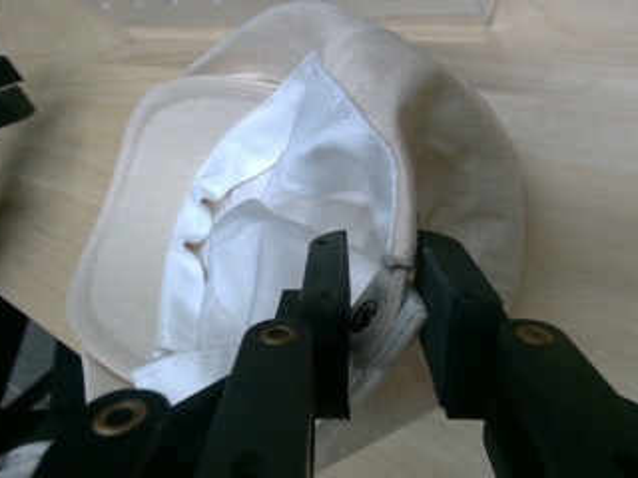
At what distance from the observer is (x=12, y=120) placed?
34.3 centimetres

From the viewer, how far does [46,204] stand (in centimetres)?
37.9

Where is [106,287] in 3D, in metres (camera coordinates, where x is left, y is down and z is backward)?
(0.146, 0.034, -0.305)

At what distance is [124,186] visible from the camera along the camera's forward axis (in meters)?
0.314

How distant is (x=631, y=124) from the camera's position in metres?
0.156

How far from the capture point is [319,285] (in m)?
0.083

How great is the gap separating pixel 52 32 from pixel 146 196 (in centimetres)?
24.2

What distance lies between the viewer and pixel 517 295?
17.0 centimetres

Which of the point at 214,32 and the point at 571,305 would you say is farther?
the point at 214,32

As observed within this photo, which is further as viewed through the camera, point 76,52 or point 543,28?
point 76,52

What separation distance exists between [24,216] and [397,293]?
412 mm

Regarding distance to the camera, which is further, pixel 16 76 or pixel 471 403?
pixel 16 76

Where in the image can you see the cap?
[461, 140]

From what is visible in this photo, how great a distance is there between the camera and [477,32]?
7.63 inches

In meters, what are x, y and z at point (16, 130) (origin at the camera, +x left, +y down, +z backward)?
(0.288, -0.104, -0.428)

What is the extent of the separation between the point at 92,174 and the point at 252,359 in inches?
13.17

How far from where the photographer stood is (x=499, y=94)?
185 mm

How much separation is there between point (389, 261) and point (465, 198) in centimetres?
6.2
